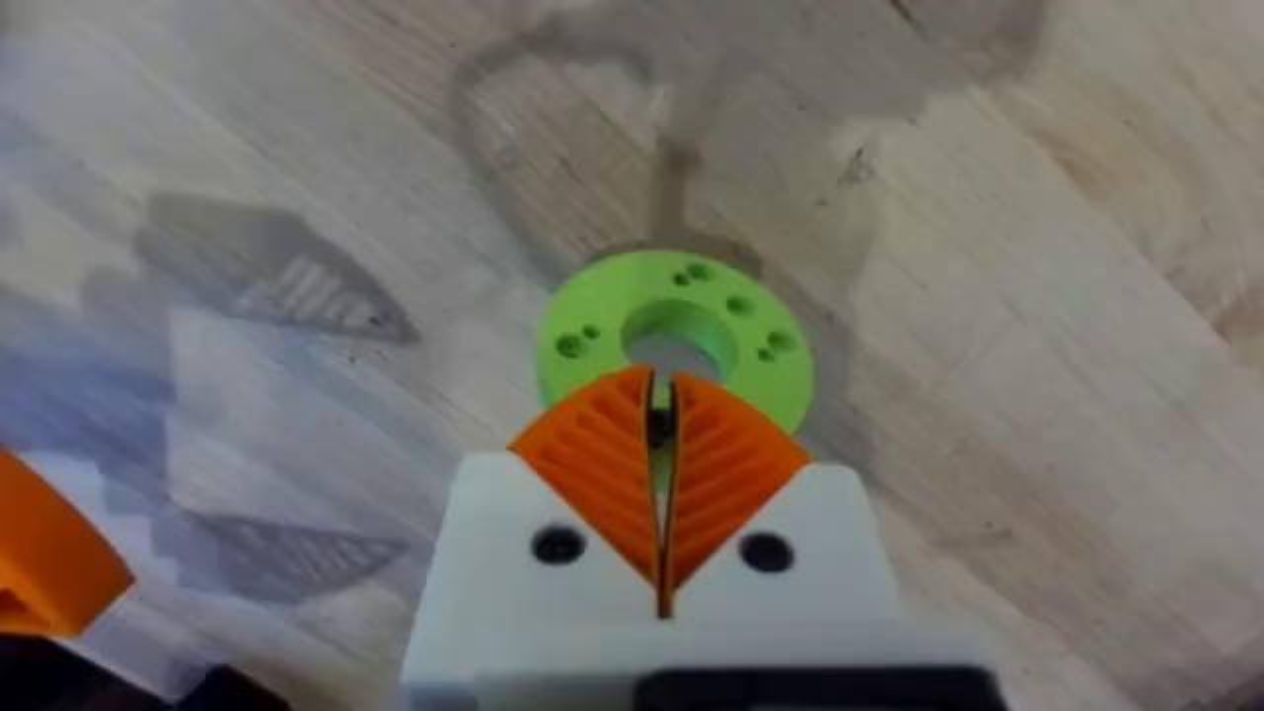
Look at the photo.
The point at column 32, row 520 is 15.6 cm above the table.
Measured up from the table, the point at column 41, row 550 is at 15.9 cm.
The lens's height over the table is 26.4 cm.
